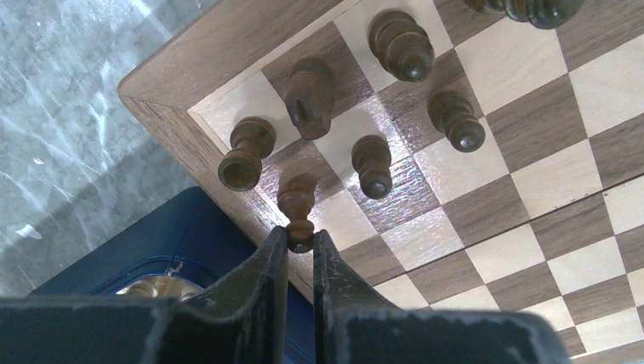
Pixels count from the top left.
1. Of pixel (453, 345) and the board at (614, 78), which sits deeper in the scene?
the board at (614, 78)
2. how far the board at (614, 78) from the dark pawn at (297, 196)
123 mm
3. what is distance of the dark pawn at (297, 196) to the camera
149 mm
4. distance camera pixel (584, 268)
180 mm
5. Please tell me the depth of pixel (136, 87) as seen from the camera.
137 mm
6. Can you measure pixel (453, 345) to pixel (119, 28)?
169 mm
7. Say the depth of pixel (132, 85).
137 mm
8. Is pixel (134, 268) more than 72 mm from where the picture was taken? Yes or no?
yes
